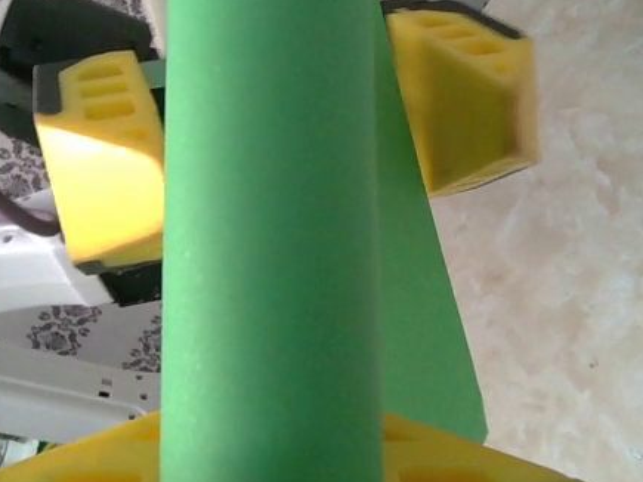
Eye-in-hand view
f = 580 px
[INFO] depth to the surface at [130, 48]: 0.24 meters
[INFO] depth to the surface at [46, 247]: 0.29 meters
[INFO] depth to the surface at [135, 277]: 0.30 meters
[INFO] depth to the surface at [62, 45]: 0.23 meters
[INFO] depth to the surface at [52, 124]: 0.12 meters
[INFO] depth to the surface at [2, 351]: 0.39 meters
